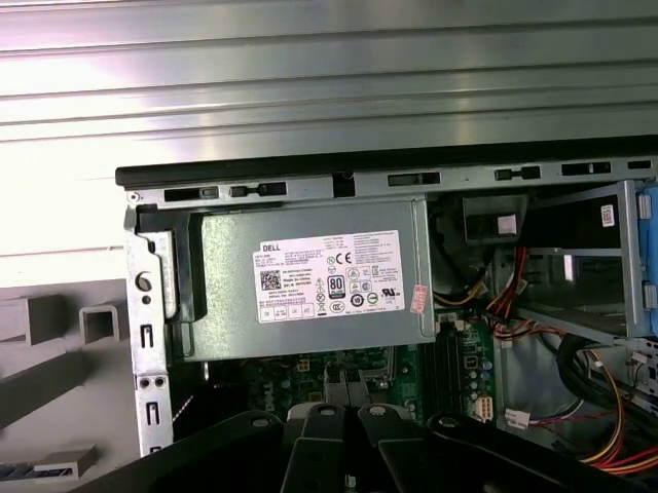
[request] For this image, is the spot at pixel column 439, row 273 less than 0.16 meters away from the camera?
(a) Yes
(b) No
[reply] b
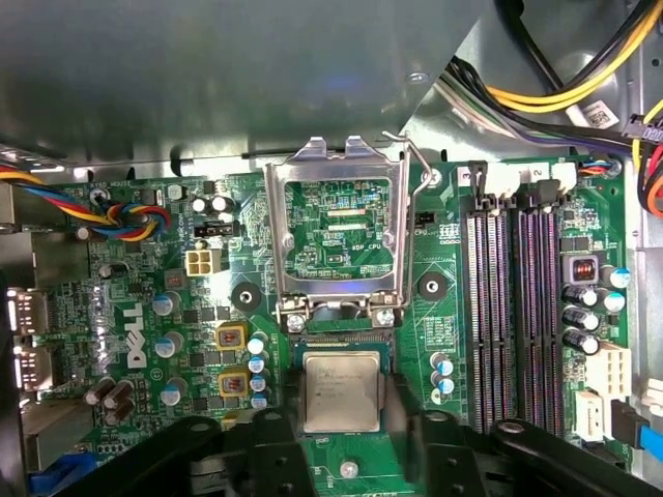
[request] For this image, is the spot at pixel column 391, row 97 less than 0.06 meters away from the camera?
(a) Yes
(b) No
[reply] b
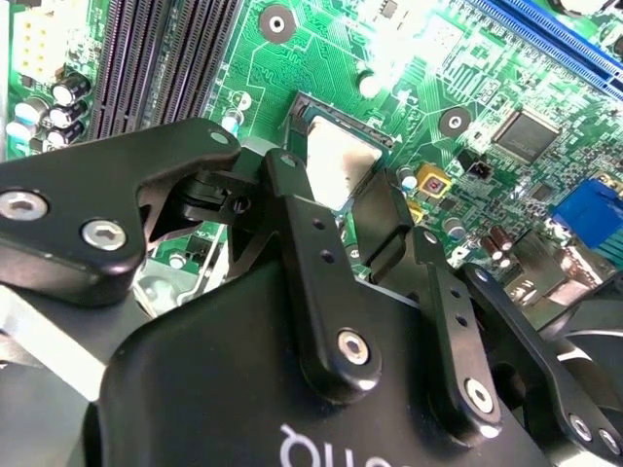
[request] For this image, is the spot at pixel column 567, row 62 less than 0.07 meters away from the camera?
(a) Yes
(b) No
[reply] b
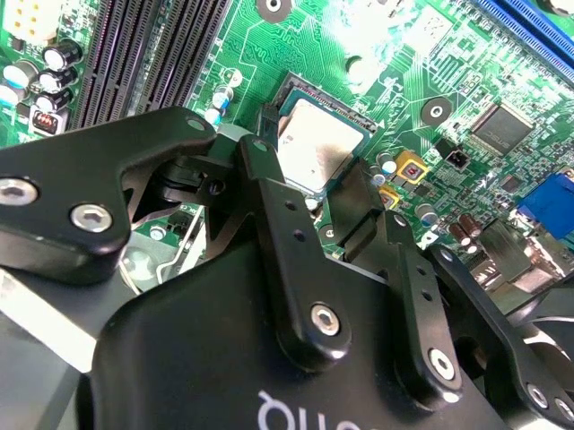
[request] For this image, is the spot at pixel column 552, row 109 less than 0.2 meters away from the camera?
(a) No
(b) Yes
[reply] b
